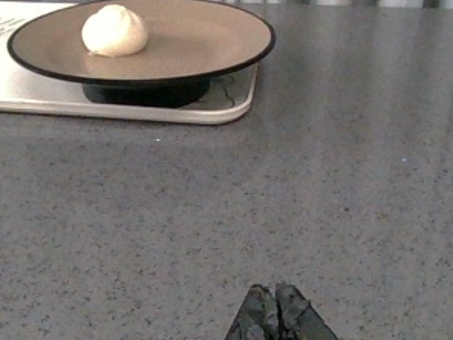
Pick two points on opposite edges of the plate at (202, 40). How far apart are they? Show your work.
Actual size ≈ 21.9 cm
Edges: (8, 42), (273, 42)
Apparent size = 273 − 8 = 265 px
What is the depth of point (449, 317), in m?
0.302
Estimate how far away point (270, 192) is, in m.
0.401
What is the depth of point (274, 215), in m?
0.379
